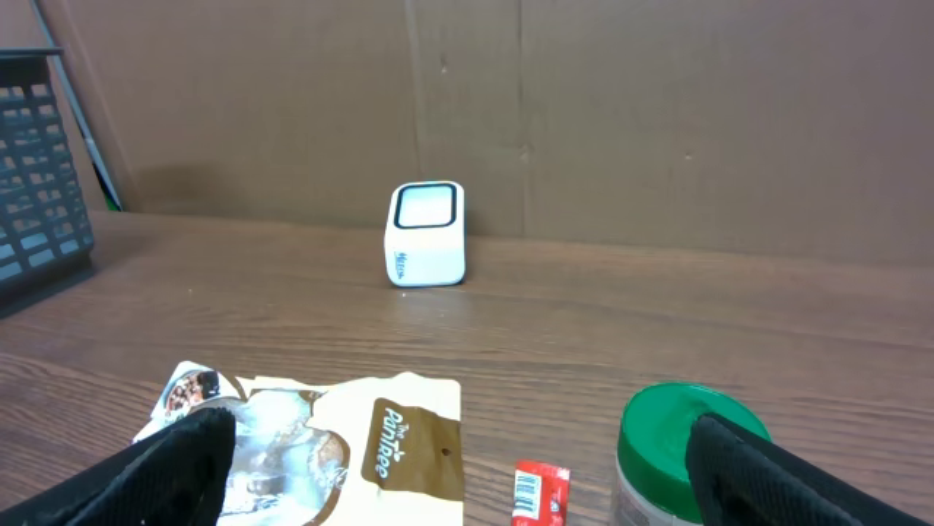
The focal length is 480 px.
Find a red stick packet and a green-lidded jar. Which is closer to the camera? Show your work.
Red stick packet: pixel (540, 494), depth ≈ 28.1 cm
Green-lidded jar: pixel (655, 427), depth ≈ 21.1 cm
Comparison: 21.1 < 28.1
Closer: green-lidded jar
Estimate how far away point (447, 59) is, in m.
0.590
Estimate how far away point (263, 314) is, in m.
0.514
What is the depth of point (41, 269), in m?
0.565
